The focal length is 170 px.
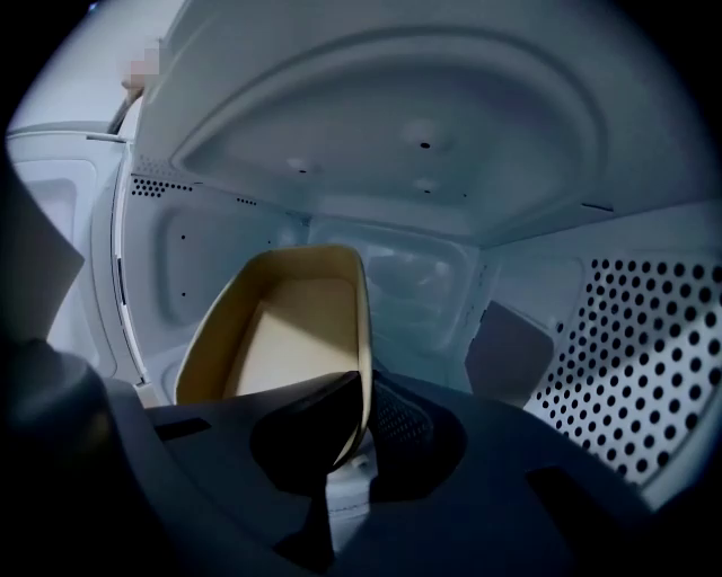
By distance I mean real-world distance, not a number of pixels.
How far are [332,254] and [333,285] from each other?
0.033 metres

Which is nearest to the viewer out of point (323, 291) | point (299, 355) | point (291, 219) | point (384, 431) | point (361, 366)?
point (384, 431)

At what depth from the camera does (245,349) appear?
0.443 feet

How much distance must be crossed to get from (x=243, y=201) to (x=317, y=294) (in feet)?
0.505

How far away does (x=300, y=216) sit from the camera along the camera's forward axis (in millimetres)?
257

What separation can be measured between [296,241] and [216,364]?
0.216 meters

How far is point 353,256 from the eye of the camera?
5.97 inches

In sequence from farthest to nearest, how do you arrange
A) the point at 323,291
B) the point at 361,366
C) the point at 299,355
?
the point at 323,291, the point at 299,355, the point at 361,366

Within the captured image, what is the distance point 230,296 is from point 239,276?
0.022 m

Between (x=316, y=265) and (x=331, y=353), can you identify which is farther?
(x=316, y=265)

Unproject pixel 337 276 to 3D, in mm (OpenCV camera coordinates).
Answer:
(-26, -11, 179)

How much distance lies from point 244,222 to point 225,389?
194 millimetres

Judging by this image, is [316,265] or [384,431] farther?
[316,265]

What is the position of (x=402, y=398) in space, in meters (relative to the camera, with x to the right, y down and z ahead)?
(0.017, 0.047, 0.064)

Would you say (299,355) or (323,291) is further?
(323,291)

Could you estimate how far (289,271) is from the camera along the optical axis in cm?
17.8

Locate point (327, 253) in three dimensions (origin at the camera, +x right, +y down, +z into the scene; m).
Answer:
(-0.035, -0.034, 0.166)

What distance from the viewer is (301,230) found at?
0.270 metres

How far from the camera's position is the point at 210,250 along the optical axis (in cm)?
15.8

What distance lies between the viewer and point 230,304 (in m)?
0.133

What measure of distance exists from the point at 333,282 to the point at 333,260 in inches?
0.92

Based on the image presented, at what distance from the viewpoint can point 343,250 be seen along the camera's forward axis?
15.8 centimetres

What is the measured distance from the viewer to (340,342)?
14.3 cm
